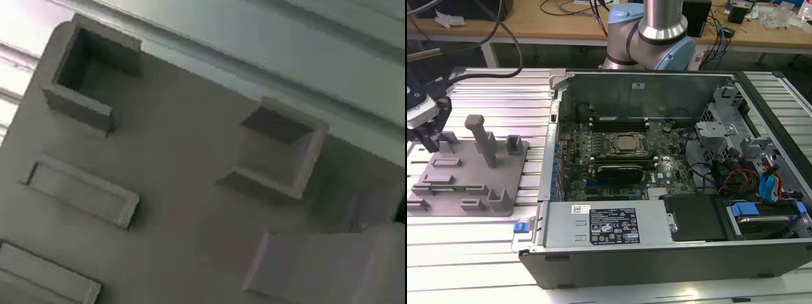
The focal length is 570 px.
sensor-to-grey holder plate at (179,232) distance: 28.5 centimeters
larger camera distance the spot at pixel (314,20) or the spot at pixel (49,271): The spot at pixel (314,20)
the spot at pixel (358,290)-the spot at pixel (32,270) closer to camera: The spot at pixel (358,290)
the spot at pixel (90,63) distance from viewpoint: 29.0 centimeters
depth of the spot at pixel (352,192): 30.4 centimeters
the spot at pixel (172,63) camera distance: 30.2 centimeters
